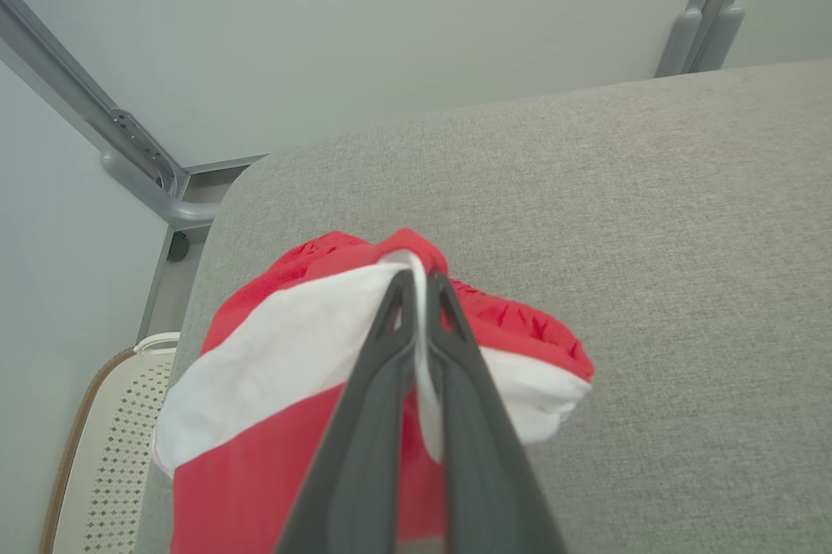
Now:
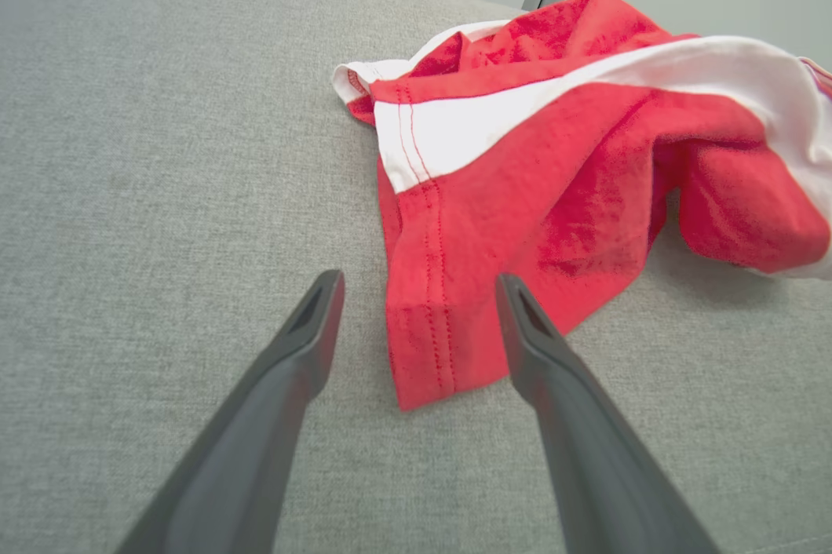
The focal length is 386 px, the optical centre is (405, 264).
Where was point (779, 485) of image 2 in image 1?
out of view
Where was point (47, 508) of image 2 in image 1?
out of view
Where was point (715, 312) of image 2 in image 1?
out of view
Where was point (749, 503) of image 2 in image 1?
out of view
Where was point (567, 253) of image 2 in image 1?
out of view
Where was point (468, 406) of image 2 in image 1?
out of view
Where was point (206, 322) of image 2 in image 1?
out of view
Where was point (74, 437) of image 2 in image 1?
out of view
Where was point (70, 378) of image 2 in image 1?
out of view
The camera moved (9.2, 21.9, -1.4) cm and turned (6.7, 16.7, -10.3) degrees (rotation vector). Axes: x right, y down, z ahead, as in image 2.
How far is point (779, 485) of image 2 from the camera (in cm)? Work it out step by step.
Match in image 1: out of view, so can't triangulate
Estimated depth ≈ 15.4 cm
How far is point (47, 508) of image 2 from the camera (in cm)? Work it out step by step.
Match in image 1: out of view, so can't triangulate
Estimated depth ≈ 10.6 cm
